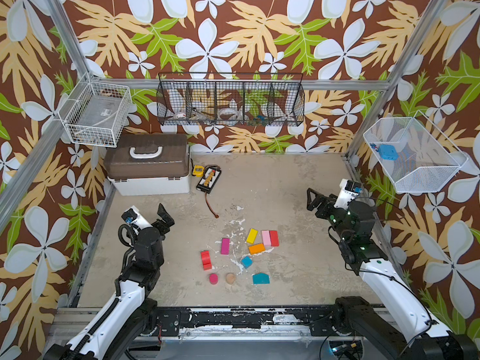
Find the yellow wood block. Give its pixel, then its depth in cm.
(252, 235), 93.9 cm
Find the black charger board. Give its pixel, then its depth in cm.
(206, 184), 108.5 cm
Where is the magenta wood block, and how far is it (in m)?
(226, 245), 0.919 m
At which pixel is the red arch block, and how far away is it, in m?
(206, 261), 0.878 m
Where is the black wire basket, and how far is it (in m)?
(231, 99), 1.021 m
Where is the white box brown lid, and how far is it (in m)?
(156, 164), 0.903 m
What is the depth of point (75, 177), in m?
0.873
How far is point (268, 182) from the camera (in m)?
1.112
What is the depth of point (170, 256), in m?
0.896
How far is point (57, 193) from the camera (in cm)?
79.7
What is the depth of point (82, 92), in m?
0.869
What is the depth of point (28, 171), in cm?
61.8
